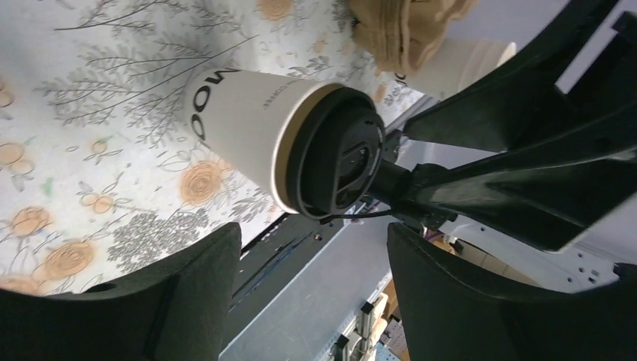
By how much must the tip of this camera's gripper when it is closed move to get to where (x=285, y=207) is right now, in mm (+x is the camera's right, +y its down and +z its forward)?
(-19, -5, 45)

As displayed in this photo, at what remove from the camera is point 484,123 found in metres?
0.21

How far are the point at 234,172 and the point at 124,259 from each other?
11.6cm

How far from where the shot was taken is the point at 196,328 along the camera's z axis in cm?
9.4

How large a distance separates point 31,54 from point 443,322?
0.733 feet

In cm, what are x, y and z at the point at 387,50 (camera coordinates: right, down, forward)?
(6.7, -13.4, 32.2)

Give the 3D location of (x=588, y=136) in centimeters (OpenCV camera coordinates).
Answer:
(11.3, -2.0, 13.5)

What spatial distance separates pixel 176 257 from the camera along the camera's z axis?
9.8 cm

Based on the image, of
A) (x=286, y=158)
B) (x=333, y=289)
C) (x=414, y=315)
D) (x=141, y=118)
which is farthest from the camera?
(x=333, y=289)

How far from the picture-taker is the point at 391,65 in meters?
0.33

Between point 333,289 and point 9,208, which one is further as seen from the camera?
point 333,289

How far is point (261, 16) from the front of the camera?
0.865 ft

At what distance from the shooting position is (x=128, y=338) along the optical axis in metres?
0.06

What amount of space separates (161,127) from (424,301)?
0.21 m

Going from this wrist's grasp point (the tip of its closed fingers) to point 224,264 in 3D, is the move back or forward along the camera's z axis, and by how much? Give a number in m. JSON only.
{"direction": "back", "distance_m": 0.027}

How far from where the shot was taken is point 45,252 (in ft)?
0.68

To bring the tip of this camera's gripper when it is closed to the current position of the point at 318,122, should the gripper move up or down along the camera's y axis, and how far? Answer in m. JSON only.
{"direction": "up", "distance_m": 0.051}

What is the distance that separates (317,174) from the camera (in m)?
0.18

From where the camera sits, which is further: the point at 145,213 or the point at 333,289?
the point at 333,289

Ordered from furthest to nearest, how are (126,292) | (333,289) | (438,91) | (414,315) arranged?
1. (333,289)
2. (438,91)
3. (414,315)
4. (126,292)

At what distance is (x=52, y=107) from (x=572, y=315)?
0.781 ft

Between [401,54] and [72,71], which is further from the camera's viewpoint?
[401,54]

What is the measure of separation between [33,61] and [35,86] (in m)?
0.01

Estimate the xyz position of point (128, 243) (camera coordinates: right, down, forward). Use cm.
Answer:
(-14.9, 4.6, 24.9)

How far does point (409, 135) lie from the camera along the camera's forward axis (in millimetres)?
220

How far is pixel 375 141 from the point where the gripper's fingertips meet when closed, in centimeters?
8.8
